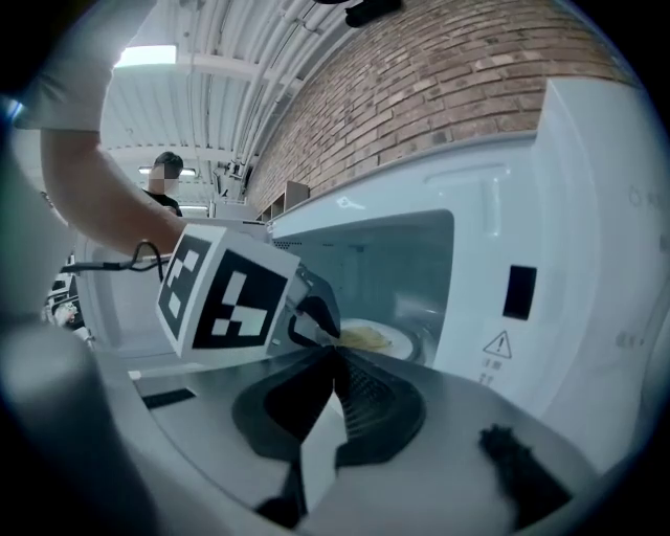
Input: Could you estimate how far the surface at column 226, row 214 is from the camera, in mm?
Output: About 1497 mm.
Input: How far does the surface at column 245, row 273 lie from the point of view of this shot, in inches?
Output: Close to 3.0 in.
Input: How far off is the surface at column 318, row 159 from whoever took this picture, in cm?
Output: Roughly 72.9 cm from the viewpoint.
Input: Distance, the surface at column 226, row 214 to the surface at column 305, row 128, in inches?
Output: roughly 48.8 in
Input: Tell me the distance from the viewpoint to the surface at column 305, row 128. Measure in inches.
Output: Its depth is about 33.5 in.
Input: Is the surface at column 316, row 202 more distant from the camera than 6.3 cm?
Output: Yep
